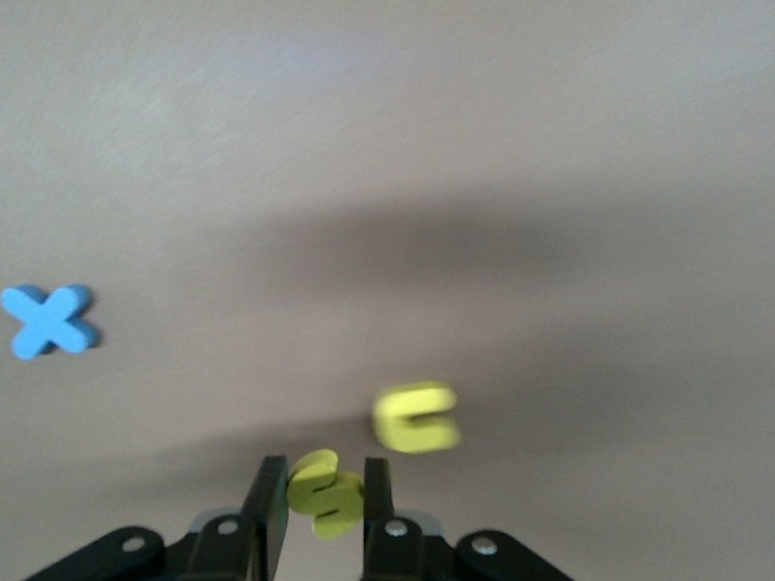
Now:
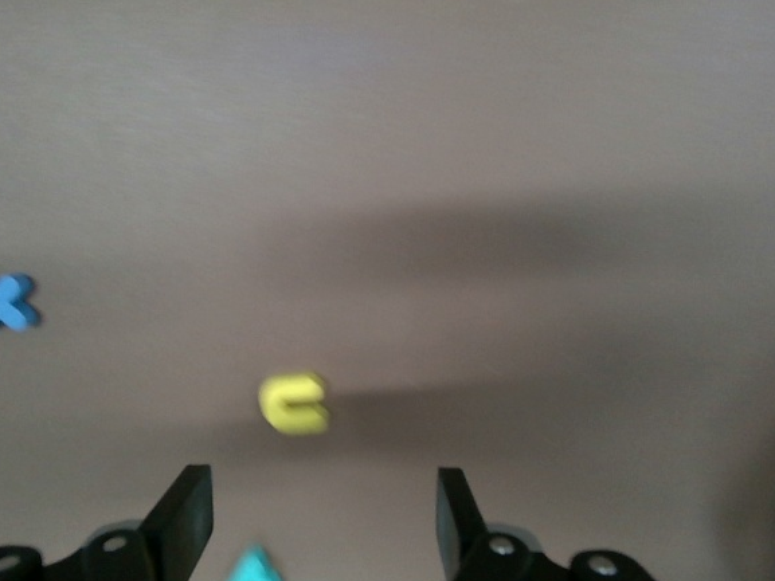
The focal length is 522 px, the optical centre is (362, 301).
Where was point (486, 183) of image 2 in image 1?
[637, 136]
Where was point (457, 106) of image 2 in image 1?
[602, 46]
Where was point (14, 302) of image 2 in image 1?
[69, 319]
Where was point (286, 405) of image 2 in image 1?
[407, 419]
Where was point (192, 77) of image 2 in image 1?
[284, 26]
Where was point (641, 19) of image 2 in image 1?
out of view
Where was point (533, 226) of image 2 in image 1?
[691, 183]
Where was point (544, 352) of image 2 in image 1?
[704, 331]
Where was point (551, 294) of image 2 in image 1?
[711, 263]
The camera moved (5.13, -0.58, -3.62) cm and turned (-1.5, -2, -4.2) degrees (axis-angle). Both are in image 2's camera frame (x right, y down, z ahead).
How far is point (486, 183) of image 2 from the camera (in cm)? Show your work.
Match in image 1: (637, 136)
Lens distortion: small
With the camera's turn undone = (637, 136) rotated by (1.5, 2, 4.2) degrees = (675, 139)
Disparity in x = 675 - 486 = 189 px
Pixels from centre = 675 - 362 = 313 px
Depth = (focal length · move right - pixels from centre · move ahead) / disparity = (522 · 5.13 - 313 · (-3.62)) / 189 = (2677.86 - (-1133.06)) / 189 = 3810.92 / 189 = 20.2 cm
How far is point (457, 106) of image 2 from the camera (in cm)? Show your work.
Match in image 1: (602, 46)
Lens distortion: small
With the camera's turn undone = (602, 46) rotated by (1.5, 2, 4.2) degrees = (647, 44)
Disparity in x = 647 - 457 = 190 px
Pixels from centre = 647 - 362 = 285 px
Depth = (focal length · move right - pixels from centre · move ahead) / disparity = (522 · 5.13 - 285 · (-3.62)) / 190 = (2677.86 - (-1031.7)) / 190 = 3709.56 / 190 = 19.5 cm
